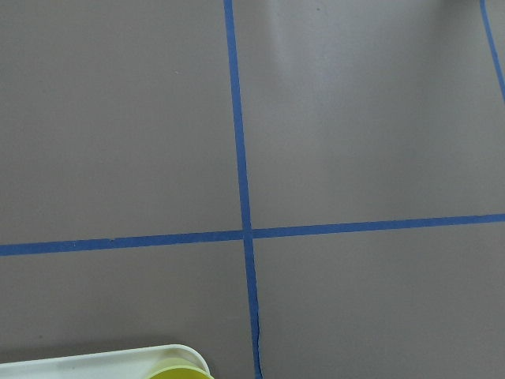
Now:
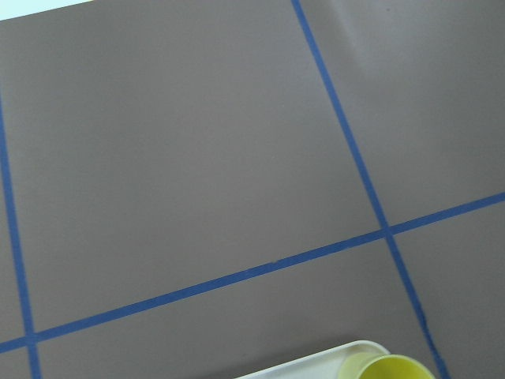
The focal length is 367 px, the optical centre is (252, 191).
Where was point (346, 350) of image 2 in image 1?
[162, 353]
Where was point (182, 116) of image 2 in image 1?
[54, 48]
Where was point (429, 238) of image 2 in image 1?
[289, 251]
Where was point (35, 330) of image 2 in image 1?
out of view
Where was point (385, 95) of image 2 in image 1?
[288, 94]
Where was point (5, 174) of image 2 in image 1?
out of view
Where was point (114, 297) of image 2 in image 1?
out of view
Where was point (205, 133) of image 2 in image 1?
[75, 75]
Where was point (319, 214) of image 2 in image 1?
[180, 198]
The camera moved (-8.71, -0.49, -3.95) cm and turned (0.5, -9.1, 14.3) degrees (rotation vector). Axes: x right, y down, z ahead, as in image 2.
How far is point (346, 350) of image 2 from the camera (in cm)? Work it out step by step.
In image 1: (162, 353)
Lens distortion: small
Without the rotation = (162, 353) rotated by (-0.5, 9.1, -14.3) degrees = (263, 364)
Shift in x = 263 - 346 = -83 px
Pixels from centre = 263 - 252 = 11 px
Depth = (focal length * move right - pixels from centre * move ahead) / shift = (367 * (-8.71) - 11 * (-3.95)) / (-83) = (-3196.57 - (-43.45)) / (-83) = -3153.12 / (-83) = 38.0 cm
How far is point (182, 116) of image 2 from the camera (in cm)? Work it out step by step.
In image 1: (54, 48)
Lens distortion: small
Without the rotation = (54, 48) rotated by (-0.5, 9.1, -14.3) degrees = (98, 104)
Shift in x = 98 - 182 = -84 px
Pixels from centre = 98 - 252 = -154 px
Depth = (focal length * move right - pixels from centre * move ahead) / shift = (367 * (-8.71) - (-154) * (-3.95)) / (-84) = (-3196.57 - 608.3) / (-84) = -3804.87 / (-84) = 45.3 cm
